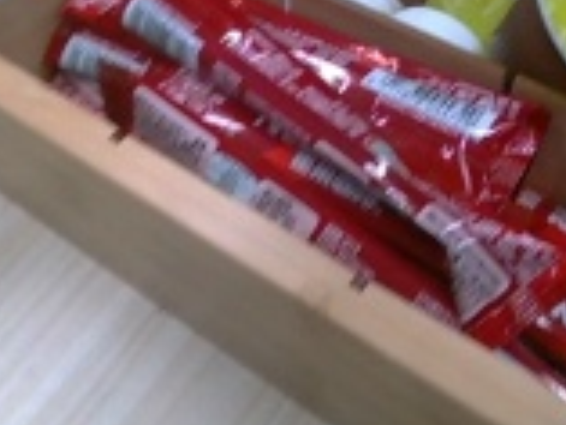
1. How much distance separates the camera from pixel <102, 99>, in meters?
0.243 meters
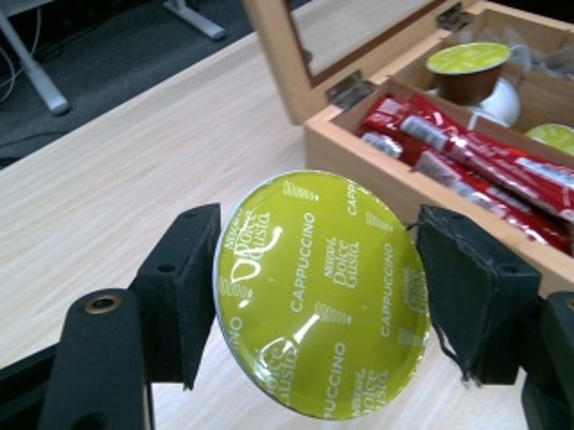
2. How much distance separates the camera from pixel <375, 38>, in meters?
0.296 meters
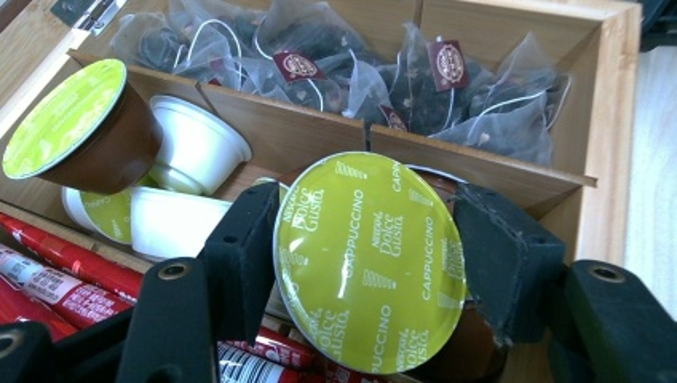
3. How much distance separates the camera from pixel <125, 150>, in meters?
0.123 meters
